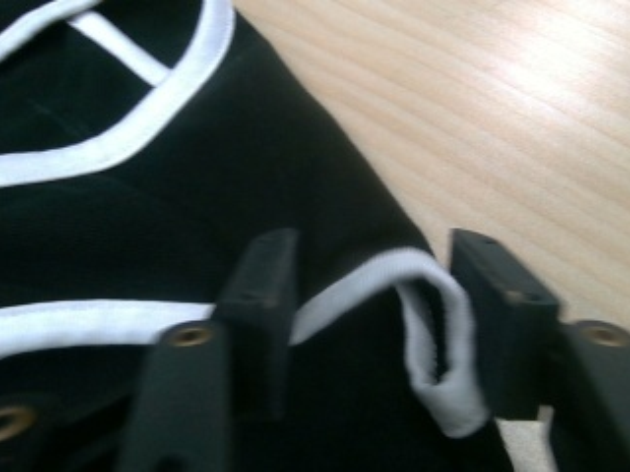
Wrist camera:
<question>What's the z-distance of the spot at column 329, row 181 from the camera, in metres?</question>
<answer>Around 0.121 metres</answer>
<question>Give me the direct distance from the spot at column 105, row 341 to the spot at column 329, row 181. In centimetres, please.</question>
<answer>Around 6.9 centimetres</answer>
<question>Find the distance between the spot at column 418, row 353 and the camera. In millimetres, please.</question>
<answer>Around 94 millimetres</answer>
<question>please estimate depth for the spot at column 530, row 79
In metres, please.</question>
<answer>Around 0.154 metres</answer>
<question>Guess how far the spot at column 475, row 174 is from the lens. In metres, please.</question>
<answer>Around 0.137 metres</answer>
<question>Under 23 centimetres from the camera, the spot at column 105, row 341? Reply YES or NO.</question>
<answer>YES</answer>
